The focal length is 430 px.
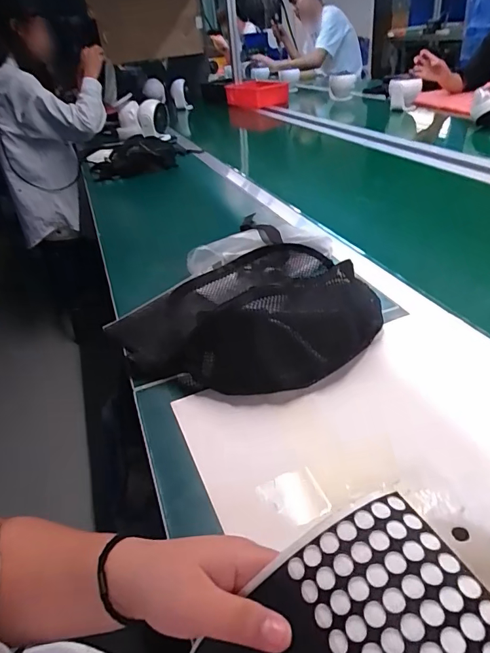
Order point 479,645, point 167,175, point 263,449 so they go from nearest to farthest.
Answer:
point 479,645 < point 263,449 < point 167,175

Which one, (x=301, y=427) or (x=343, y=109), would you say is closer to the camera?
(x=301, y=427)

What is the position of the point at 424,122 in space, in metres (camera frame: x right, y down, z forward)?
(0.719, -0.818, 1.713)

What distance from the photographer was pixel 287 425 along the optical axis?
41.1cm

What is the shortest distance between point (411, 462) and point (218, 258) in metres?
0.394

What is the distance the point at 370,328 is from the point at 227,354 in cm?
16.9

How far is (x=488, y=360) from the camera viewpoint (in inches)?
18.41

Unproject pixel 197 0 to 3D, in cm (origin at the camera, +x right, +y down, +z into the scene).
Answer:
(-24.8, -170.8, 223.3)

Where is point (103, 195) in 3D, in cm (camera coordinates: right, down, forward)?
(-41.7, -38.6, 126.2)

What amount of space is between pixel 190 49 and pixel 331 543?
2.855m

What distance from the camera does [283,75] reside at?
2572 millimetres

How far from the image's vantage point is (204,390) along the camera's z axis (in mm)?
453

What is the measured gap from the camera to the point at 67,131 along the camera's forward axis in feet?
4.859

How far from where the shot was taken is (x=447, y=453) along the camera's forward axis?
0.390m

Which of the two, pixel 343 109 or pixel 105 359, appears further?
pixel 343 109

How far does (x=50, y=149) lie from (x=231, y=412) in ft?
4.803

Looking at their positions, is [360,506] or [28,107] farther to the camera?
[28,107]

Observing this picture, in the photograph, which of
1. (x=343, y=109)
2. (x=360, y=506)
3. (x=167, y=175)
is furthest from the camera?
(x=343, y=109)

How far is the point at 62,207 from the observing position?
160.3 centimetres

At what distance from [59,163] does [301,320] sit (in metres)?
1.428

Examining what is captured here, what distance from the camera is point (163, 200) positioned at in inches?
50.62

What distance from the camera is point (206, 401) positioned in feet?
1.450

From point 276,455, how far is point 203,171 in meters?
1.010
